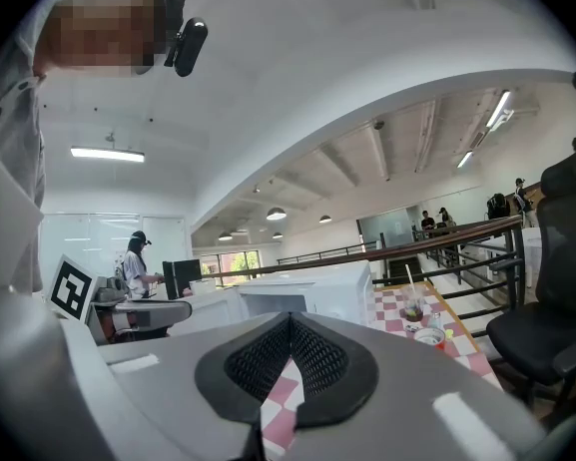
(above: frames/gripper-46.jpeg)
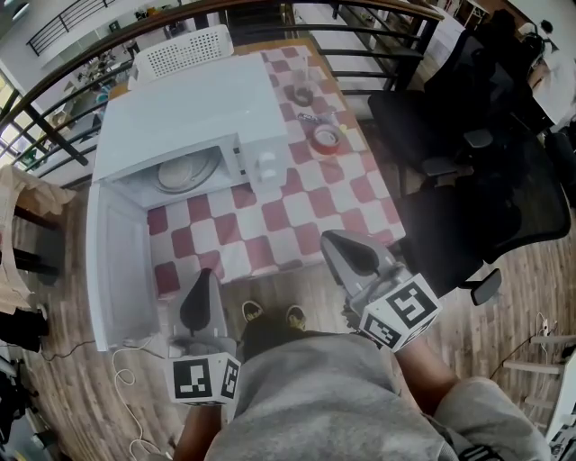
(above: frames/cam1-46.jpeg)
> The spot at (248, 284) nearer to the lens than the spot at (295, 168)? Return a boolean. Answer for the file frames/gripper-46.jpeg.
true
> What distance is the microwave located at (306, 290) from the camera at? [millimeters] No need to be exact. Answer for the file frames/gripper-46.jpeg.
371
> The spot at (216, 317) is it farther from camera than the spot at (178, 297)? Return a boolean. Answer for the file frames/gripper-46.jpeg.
false
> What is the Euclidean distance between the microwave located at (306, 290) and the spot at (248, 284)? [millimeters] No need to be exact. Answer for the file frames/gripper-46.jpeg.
246
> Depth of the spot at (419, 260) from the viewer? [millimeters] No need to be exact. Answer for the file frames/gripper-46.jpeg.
4292
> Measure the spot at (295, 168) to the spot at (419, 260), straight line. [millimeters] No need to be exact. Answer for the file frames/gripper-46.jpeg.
5331
